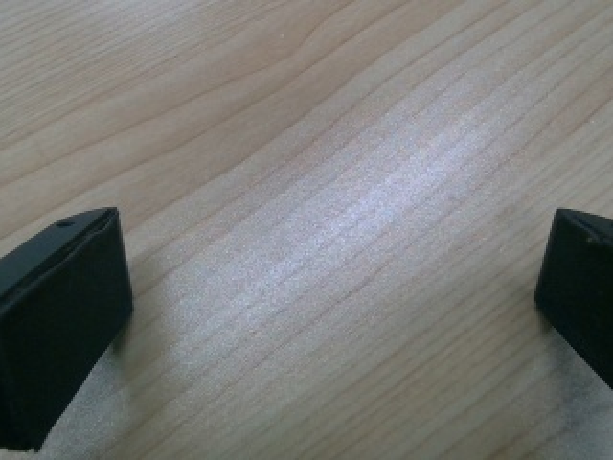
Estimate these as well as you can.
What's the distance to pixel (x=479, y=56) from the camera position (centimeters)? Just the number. 13
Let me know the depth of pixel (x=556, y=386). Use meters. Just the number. 0.09
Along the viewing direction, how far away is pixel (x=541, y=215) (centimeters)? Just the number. 11
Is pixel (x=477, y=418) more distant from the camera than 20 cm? Nope.
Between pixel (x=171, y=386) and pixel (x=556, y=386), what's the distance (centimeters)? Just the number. 9
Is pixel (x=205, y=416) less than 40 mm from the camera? Nope.
